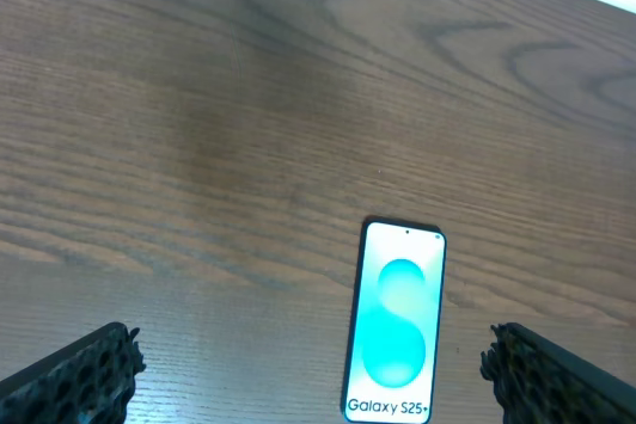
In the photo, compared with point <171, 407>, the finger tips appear higher.
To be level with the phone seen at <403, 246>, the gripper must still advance 8.0 in.
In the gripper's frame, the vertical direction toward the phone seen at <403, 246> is down.
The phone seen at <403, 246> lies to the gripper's right.
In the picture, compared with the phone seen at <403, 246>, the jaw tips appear lower.
